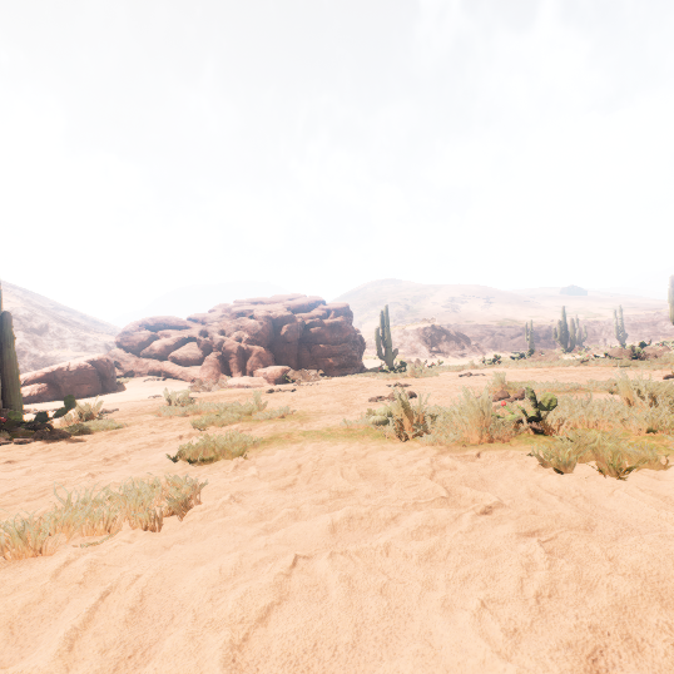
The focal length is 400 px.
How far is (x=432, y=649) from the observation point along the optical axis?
2.88 ft

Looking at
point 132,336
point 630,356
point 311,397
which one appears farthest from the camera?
point 132,336

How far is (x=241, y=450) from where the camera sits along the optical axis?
2.98 meters

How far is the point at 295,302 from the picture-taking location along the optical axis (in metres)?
20.9

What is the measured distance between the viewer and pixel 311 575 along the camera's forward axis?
1.23 metres

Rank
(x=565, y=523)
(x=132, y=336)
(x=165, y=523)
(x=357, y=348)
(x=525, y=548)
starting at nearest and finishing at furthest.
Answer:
(x=525, y=548)
(x=565, y=523)
(x=165, y=523)
(x=132, y=336)
(x=357, y=348)

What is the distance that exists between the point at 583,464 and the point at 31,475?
3.78 meters

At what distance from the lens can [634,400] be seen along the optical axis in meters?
3.30

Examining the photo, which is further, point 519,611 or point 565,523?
point 565,523

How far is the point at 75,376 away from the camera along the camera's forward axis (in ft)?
42.6

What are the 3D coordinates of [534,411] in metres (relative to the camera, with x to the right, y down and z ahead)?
(1.43, 0.55, 2.93)

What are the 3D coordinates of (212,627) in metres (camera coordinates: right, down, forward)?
(-0.32, 0.74, 0.97)

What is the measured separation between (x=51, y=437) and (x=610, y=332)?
63.4m

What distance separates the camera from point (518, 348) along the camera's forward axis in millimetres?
53512

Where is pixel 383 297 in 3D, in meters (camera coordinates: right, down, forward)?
(8.94, -7.30, 78.06)

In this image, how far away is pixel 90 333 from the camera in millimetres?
53638

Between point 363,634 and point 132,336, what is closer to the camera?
point 363,634

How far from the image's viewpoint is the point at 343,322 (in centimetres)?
2006

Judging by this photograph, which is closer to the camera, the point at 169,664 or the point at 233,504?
the point at 169,664

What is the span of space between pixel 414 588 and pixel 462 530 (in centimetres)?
42

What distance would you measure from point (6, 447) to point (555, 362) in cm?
1239

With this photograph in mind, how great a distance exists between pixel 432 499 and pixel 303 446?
5.33 ft

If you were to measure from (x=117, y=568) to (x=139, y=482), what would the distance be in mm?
1142
